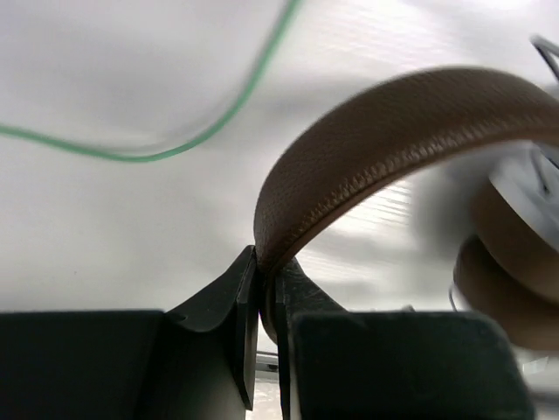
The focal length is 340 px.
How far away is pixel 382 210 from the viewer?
8.44 inches

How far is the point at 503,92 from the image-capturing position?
0.314ft

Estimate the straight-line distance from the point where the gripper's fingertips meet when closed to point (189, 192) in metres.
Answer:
0.077

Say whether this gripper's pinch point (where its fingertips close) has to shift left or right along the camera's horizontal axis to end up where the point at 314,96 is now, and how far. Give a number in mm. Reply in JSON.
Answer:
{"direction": "right", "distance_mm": 22}

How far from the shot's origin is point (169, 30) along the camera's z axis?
0.158 m

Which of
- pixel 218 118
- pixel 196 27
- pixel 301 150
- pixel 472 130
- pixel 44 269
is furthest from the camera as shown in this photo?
pixel 44 269

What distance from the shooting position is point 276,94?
0.176 meters

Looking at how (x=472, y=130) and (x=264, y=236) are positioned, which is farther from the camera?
(x=264, y=236)

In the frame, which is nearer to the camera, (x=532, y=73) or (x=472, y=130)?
(x=472, y=130)

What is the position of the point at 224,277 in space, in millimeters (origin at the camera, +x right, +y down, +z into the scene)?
(-17, 19, 104)

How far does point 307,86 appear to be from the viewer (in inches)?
6.87

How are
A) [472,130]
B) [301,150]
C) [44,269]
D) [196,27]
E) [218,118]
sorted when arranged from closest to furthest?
[472,130]
[301,150]
[196,27]
[218,118]
[44,269]

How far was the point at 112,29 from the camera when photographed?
157mm

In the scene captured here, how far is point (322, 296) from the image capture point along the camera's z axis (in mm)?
89

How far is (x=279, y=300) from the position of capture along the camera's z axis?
8.6 cm

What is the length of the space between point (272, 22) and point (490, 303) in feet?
0.591

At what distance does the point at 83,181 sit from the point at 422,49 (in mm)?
196

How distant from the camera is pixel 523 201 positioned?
0.525ft

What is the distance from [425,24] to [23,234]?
257 millimetres

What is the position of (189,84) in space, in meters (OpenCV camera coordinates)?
(-0.047, -0.066, 0.171)

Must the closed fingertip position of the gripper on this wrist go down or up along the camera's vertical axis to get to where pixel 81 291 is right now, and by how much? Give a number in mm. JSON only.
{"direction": "down", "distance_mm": 37}

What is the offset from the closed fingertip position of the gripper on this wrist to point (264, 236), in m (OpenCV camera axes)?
(0.000, -0.009, -0.033)

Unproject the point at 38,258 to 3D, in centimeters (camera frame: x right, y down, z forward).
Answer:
(-15.9, 2.8, 22.1)

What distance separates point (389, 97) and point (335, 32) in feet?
0.260

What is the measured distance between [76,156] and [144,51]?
0.071m

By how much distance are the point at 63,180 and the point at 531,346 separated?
0.265 meters
